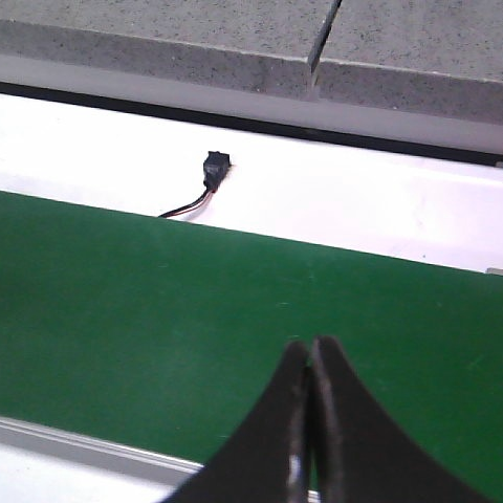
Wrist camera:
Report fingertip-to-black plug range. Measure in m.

0.377 m

